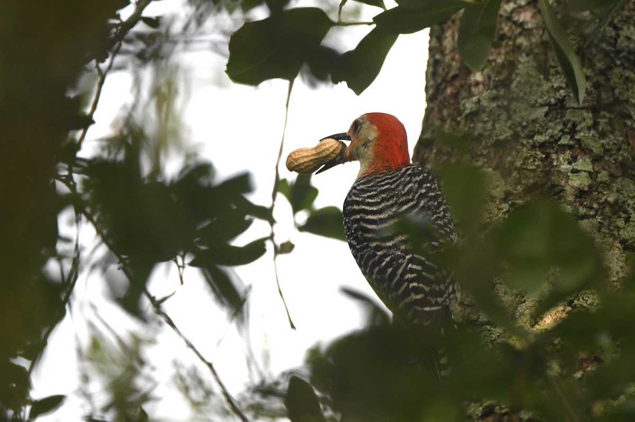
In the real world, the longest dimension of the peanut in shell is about 4.5 cm.
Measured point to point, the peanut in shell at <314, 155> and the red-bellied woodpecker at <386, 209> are 10.0 cm apart.
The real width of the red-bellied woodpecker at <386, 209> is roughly 6.5 cm.
